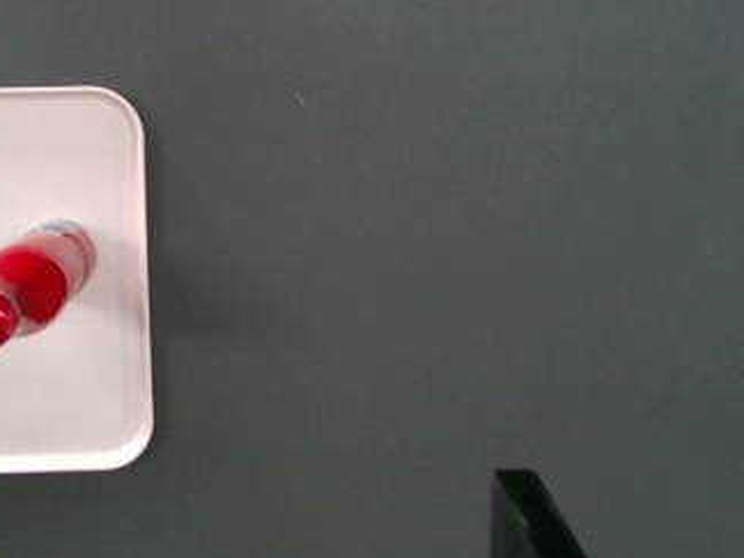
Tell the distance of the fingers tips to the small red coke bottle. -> Something like 35 cm.
